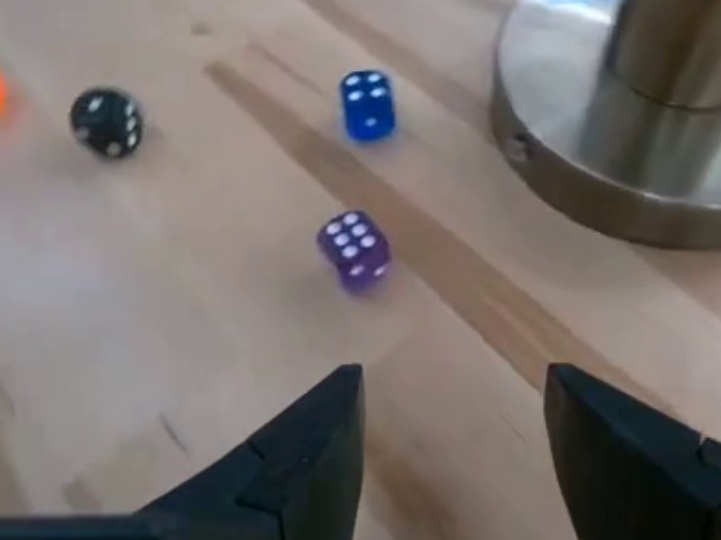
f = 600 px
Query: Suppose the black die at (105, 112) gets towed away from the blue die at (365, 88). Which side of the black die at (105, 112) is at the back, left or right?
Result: Right
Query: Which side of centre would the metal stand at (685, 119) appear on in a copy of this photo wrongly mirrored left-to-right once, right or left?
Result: Left
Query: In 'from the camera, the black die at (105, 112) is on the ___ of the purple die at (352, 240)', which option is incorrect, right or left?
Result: Right
